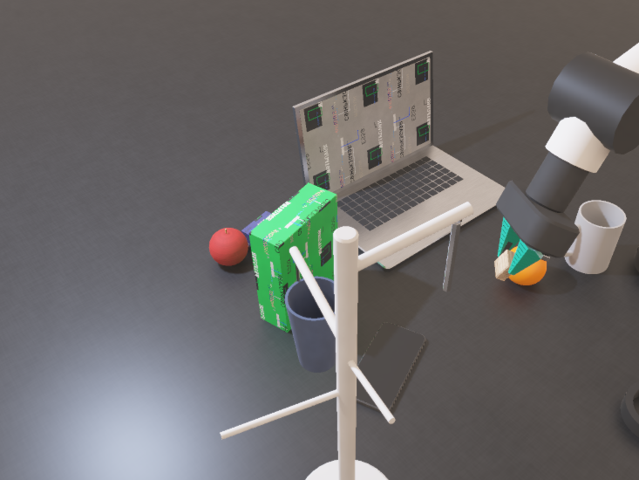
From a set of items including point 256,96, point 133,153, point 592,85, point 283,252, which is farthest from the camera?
point 256,96

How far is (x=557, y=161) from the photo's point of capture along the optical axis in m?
0.693

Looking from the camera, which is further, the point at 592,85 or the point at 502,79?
the point at 502,79

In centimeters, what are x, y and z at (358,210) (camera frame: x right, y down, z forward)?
(7.8, -5.9, 124.6)

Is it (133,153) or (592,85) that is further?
(133,153)

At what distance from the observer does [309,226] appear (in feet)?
3.138

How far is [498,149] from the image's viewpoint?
141.7 centimetres

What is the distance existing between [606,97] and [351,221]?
25.13 inches

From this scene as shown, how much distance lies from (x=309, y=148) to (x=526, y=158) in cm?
51.8

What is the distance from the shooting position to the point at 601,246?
3.500ft

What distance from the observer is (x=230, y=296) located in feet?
3.606

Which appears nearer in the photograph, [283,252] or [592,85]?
[592,85]

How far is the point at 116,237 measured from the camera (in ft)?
4.027

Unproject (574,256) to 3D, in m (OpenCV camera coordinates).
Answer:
(0.457, 0.029, 1.108)

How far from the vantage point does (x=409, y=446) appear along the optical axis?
871mm

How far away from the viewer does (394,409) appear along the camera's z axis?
3.005ft

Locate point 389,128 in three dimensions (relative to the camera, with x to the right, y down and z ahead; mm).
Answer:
(146, -234, 1308)

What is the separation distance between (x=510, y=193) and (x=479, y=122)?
2.624 ft

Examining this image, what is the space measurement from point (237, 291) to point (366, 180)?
39.3cm

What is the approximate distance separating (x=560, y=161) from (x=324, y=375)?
1.581ft

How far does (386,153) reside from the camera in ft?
4.375

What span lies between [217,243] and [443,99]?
78.0 cm

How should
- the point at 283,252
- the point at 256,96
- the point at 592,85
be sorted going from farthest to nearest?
the point at 256,96
the point at 283,252
the point at 592,85
